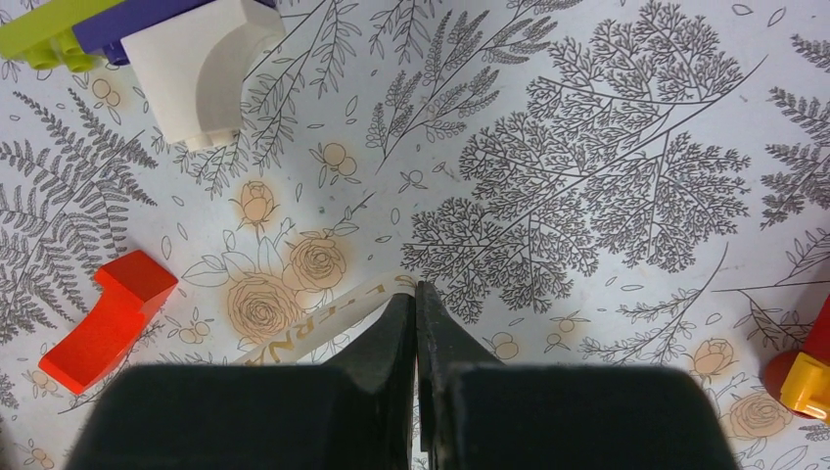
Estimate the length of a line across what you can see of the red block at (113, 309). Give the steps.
Actual size ~ 7.8 cm
Edge pixels: (61, 383), (151, 258)
Size in the image = sqrt((151 - 61)**2 + (383 - 258)**2) = 154 px
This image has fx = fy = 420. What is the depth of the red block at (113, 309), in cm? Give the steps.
Distance from the camera = focal length * actual size / size in the image = 420 * 7.8 / 154 = 21.3 cm
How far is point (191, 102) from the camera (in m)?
0.152
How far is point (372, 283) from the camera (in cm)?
19.7
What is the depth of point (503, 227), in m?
0.184
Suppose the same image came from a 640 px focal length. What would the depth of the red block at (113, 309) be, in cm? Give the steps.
Distance from the camera = focal length * actual size / size in the image = 640 * 7.8 / 154 = 32.4 cm
